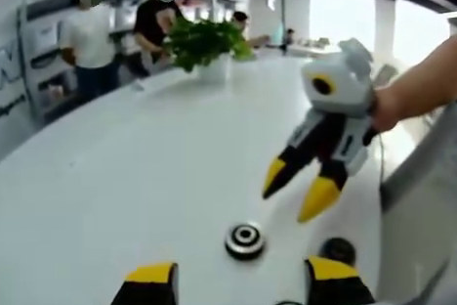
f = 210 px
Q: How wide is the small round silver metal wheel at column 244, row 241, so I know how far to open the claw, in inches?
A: roughly 1.6 inches
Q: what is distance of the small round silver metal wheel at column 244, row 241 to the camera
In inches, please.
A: roughly 7.9 inches
